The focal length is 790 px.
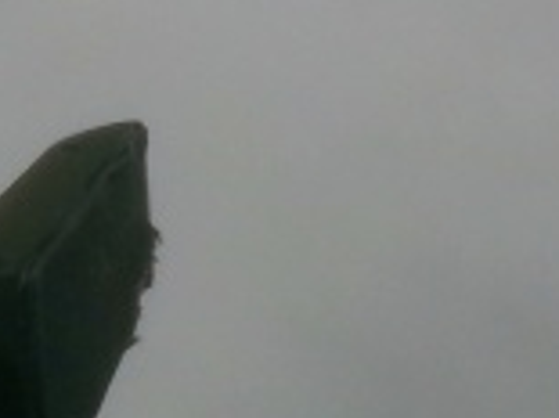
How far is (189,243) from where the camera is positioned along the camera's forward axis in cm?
25.7

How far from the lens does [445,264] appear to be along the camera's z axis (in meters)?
0.240

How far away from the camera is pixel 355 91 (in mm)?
300

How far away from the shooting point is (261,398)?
21.8 centimetres

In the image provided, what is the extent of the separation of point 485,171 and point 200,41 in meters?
0.136

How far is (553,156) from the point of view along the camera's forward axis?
0.872 ft

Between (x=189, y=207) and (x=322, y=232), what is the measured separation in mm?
47

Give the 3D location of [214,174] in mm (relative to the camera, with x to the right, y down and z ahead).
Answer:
(-22, -12, 277)

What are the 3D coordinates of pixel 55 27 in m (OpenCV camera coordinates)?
(-0.099, -0.081, 0.348)

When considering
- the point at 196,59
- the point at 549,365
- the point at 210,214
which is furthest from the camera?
the point at 196,59

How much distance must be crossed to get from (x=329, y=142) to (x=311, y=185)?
2.2 cm

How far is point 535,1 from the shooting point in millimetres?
329

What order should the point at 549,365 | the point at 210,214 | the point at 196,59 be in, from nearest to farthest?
the point at 549,365
the point at 210,214
the point at 196,59

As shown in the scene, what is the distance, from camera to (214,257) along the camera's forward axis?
252 millimetres

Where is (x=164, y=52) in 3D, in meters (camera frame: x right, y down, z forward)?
(-0.048, -0.066, 0.329)

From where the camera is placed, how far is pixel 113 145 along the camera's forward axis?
0.291 ft

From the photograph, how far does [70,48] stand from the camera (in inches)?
13.23

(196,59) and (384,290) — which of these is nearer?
(384,290)

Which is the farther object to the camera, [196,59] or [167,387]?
[196,59]

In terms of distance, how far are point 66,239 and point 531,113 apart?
0.784 ft

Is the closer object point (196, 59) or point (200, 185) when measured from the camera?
point (200, 185)

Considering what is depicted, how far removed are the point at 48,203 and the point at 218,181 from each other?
0.196 metres

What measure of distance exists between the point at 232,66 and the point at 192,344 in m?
0.129
